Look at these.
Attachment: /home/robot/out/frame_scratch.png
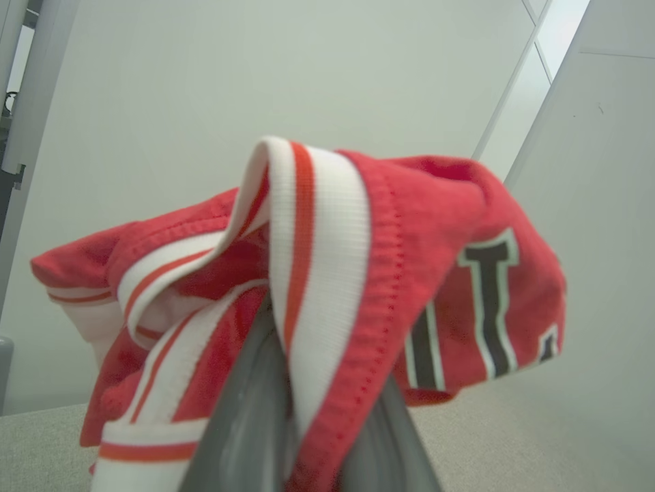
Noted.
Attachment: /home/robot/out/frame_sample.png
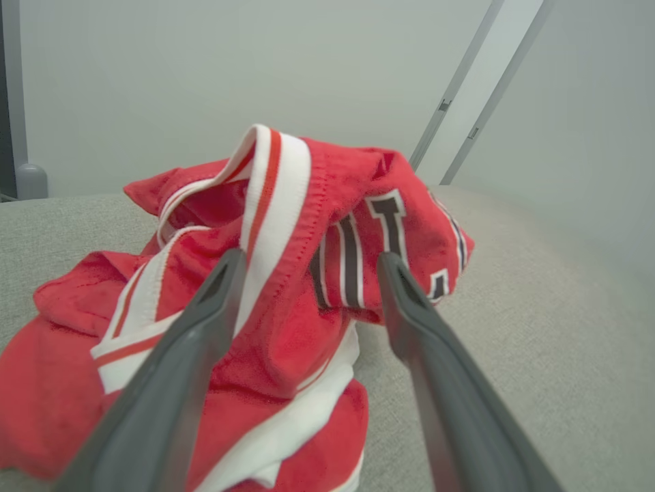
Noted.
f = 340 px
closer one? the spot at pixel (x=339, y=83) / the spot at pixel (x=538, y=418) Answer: It looks like the spot at pixel (x=538, y=418) is nearer.
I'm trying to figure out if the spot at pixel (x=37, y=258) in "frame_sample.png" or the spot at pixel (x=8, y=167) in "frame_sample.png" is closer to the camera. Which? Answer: I'd say the spot at pixel (x=37, y=258) in "frame_sample.png".
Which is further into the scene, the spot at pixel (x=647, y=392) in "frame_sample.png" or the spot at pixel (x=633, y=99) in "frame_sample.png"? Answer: Farther: the spot at pixel (x=633, y=99) in "frame_sample.png"
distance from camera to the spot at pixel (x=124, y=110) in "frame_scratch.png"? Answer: Roughly 42.6 cm.
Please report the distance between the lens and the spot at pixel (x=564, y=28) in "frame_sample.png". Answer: I'd estimate 83.5 cm.
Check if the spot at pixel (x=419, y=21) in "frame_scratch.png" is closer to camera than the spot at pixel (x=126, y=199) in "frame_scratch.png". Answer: no
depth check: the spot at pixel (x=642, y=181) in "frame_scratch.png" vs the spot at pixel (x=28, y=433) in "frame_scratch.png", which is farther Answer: The spot at pixel (x=642, y=181) in "frame_scratch.png", it's more distant.
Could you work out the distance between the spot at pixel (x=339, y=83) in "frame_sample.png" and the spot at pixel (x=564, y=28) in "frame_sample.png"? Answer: 61.4 cm
